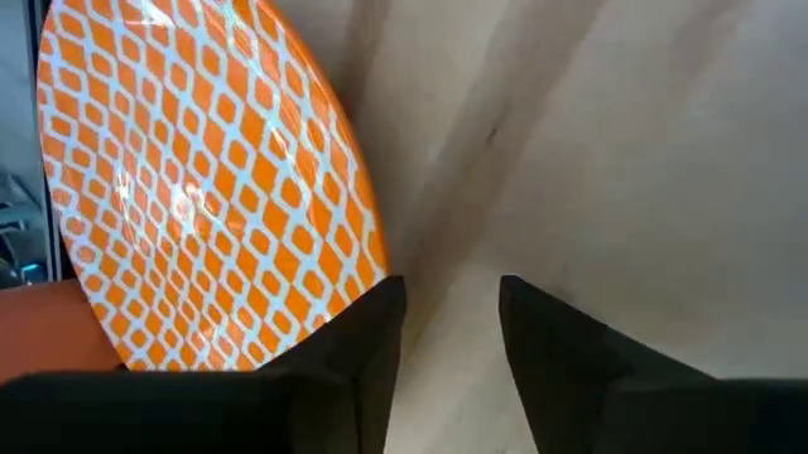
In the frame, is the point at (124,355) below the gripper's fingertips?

Yep.

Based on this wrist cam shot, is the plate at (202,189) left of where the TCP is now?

yep

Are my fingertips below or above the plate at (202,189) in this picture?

In the picture, the fingertips are below the plate at (202,189).

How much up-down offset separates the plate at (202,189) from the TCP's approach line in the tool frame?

Approximately 0.021m up.

